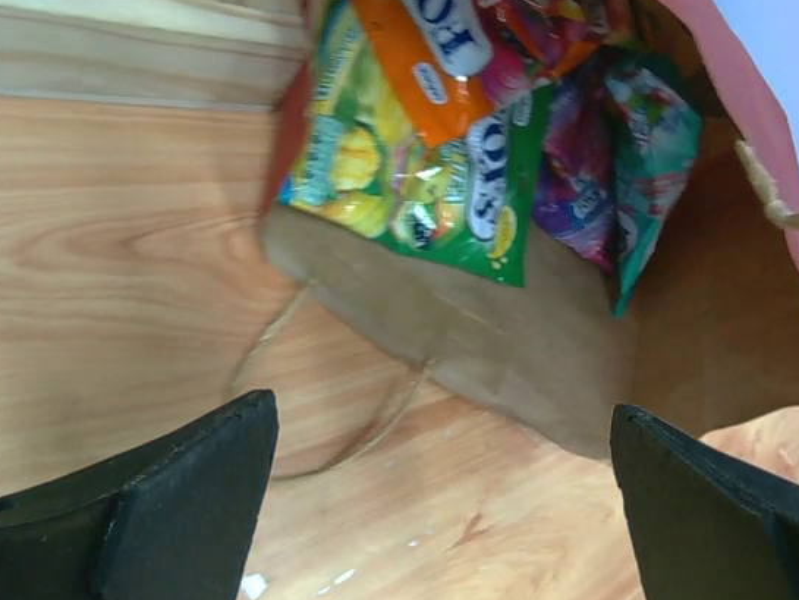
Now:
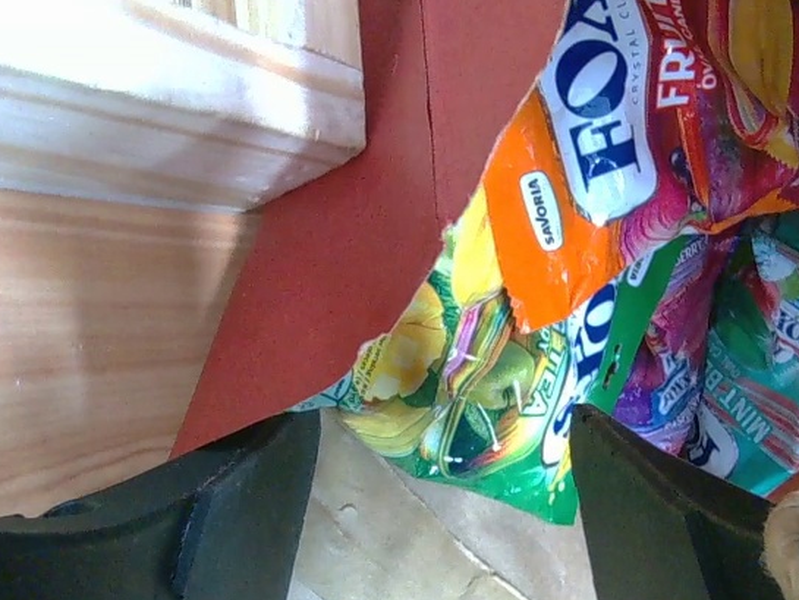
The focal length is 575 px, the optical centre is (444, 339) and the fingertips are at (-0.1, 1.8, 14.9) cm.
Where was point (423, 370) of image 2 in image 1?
[369, 174]
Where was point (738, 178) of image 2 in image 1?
[552, 38]
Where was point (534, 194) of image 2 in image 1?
[422, 75]
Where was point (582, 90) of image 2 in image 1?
[432, 9]
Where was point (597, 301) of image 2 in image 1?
[488, 134]
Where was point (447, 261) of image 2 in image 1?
[371, 118]
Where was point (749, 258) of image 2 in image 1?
[609, 95]
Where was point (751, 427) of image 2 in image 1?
[642, 208]
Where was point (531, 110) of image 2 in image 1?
[410, 30]
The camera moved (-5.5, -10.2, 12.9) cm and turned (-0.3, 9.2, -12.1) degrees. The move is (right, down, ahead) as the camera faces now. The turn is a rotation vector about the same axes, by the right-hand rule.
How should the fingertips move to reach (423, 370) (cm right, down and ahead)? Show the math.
Same point in image 1: (369, 174)
Lens distortion: small
Without the rotation = (369, 174) rotated by (0.3, -9.2, 12.1) degrees = (311, 143)
Parallax in y = 143 − 370 = -227 px
Pixels from centre = 143 − 339 = -196 px
Depth = (focal length × move down − pixels from centre × move ahead) / parallax = (575 × (-10.2) − (-196) × 12.9) / (-227) = (-5865 − (-2528.4)) / (-227) = -3336.6 / (-227) = 14.7 cm
Right of the camera = (x − centre x) × depth / focal length = (423 − 444) × 14.7 / 575 = -0.5 cm
Down from the camera = (y − centre y) × depth / focal length = (370 − 339) × 14.7 / 575 = 0.8 cm
Offset = (right, down, depth) − fingertips = (-0.5, 0.8, 14.7) − (-0.1, 1.8, 14.9) = (-0.4, -1.0, -0.2) cm
Is that point where the fingertips would close? maybe
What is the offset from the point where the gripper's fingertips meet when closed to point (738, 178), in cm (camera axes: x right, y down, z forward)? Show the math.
Same point in image 1: (552, 38)
Lens distortion: small
Without the rotation = (552, 38) rotated by (0.3, -9.2, 12.1) degrees = (519, 61)
Parallax in x = 519 − 738 = -219 px
Pixels from centre = 519 − 444 = 75 px
Depth = (focal length × move right − pixels from centre × move ahead) / parallax = (575 × (-5.5) − 75 × 12.9) / (-219) = (-3162.5 − 967.5) / (-219) = -4130 / (-219) = 18.9 cm
Right of the camera ≈ 9.8 cm
Down from the camera ≈ -5.4 cm
Offset = (right, down, depth) − fingertips = (9.8, -5.4, 18.9) − (-0.1, 1.8, 14.9) = (9.9, -7.2, 4.0) cm
Is that point where the fingertips would close? no
